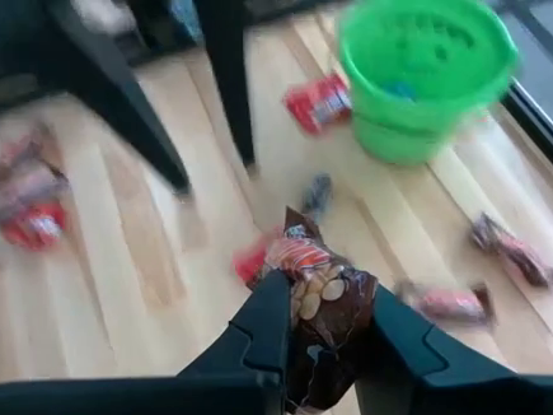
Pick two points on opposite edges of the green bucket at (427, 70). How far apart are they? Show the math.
Actual size ≈ 14.6 cm
Opposite edges: (348, 82), (510, 82)
Apparent size = 510 − 348 = 162 px
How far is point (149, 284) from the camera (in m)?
0.438
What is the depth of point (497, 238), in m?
0.425
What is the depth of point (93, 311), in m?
0.427
